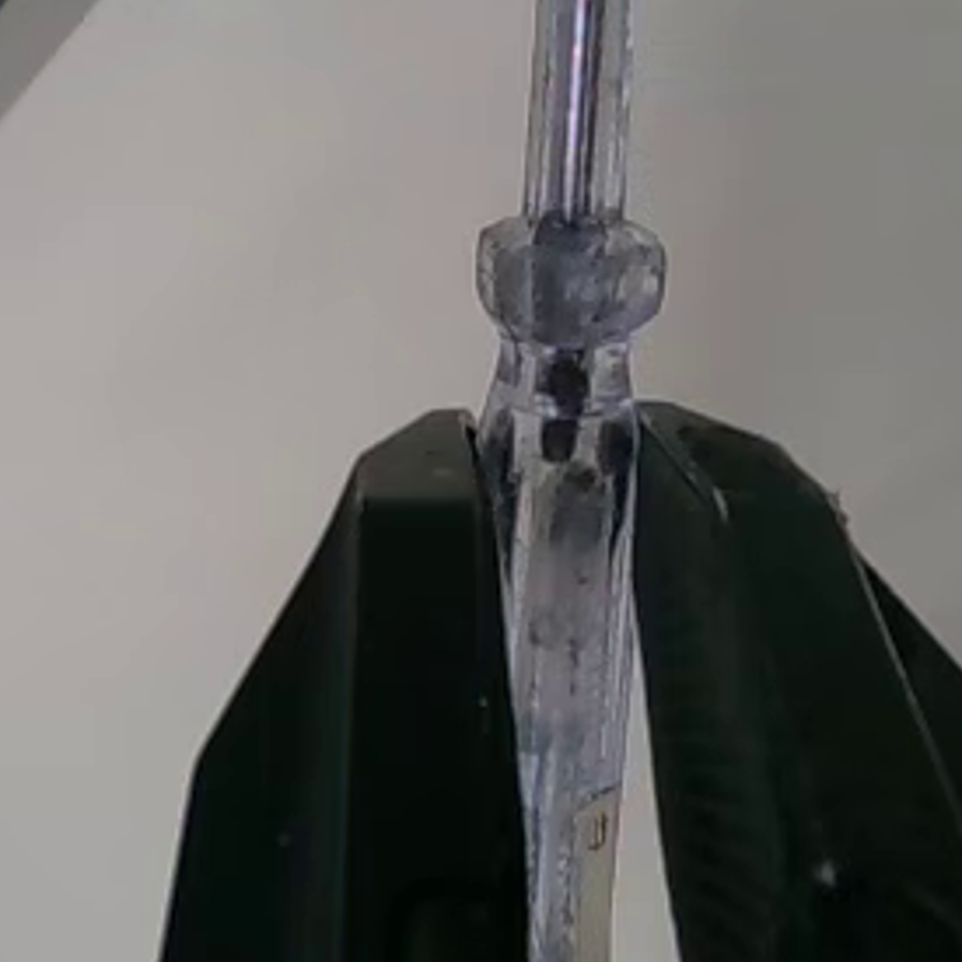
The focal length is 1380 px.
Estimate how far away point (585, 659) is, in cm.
10.1
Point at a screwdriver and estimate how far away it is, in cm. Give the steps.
Pixel: (564, 271)
Edge pixels: (481, 281), (662, 281)
Size in the image = 662 - 481 = 181 px
Physical size ≈ 1.3 cm
Distance from the camera = focal length × physical size / size in the image = 1380 × 1.3 / 181 = 9.9 cm
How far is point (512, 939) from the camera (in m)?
0.059
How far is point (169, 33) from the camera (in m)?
0.194
